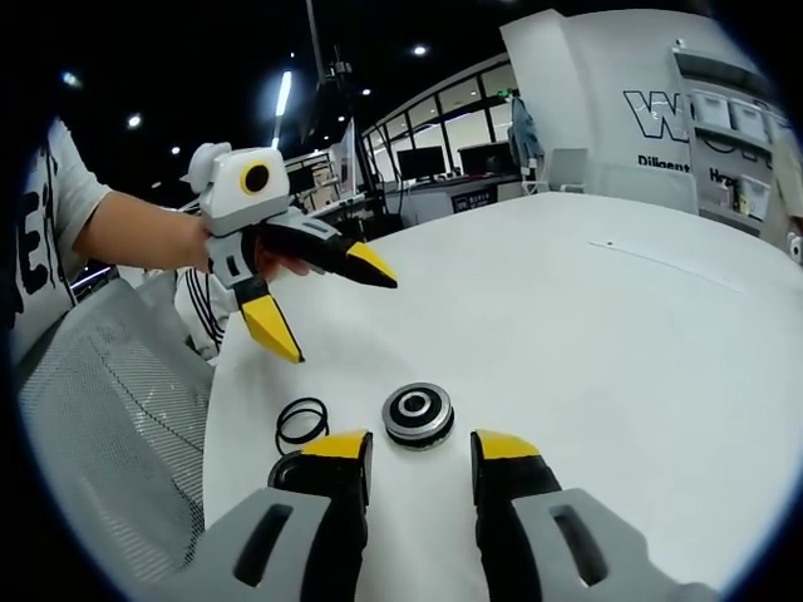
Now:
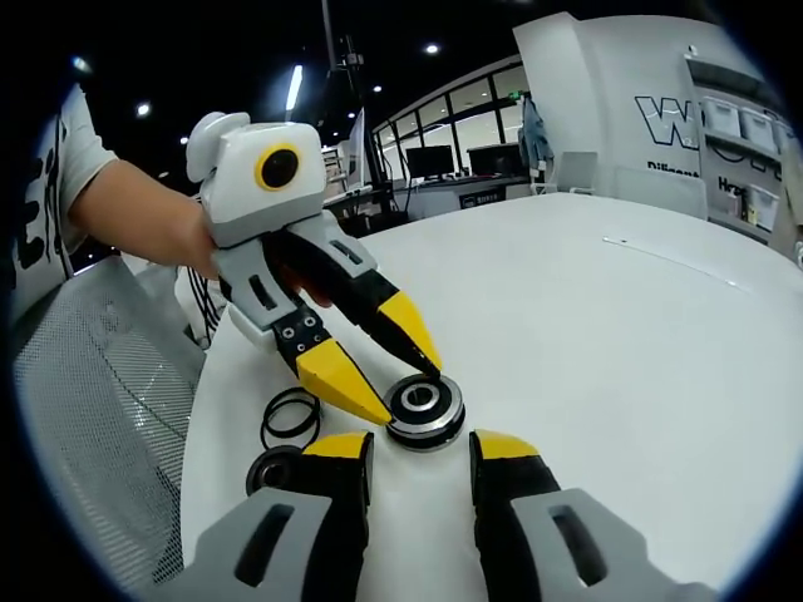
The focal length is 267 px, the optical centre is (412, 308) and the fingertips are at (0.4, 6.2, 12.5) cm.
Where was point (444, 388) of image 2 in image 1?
[435, 395]
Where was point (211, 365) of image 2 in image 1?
[221, 376]
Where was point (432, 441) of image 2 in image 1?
[427, 442]
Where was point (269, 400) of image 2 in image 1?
[281, 410]
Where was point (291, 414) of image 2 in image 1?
[303, 422]
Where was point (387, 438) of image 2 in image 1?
[386, 439]
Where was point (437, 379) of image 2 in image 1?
[429, 388]
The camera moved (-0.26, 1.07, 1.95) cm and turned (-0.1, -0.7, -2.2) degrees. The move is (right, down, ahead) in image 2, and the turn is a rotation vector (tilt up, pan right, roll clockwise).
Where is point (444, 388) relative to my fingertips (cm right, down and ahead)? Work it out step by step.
Match in image 1: (435, 395)
Lens distortion: small
Corrected for the turn = (435, 395) rotated by (0.1, 0.7, 2.2) degrees = (435, 395)
Disparity in x = 435 − 444 = -9 px, too small to triangulate
Depth ≈ 13.2 cm
Right of the camera ≈ 1.7 cm
Down from the camera ≈ 4.1 cm
From the fingertips = (right, down, depth) − fingertips = (1.7, 4.1, 13.2) − (0.4, 6.2, 12.5) = (1.3, -2.1, 0.7) cm
Between the fingers? no
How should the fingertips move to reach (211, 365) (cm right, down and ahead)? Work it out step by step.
Match in image 1: (221, 376)
Lens distortion: too large to triangulate
Depth ≈ 23.3 cm
Right of the camera ≈ -22.7 cm
Down from the camera ≈ 6.4 cm
From the fingertips = (right, down, depth) − fingertips = (-22.7, 6.4, 23.3) − (0.4, 6.2, 12.5) = (-23.1, 0.2, 10.8) cm
Between the fingers? no
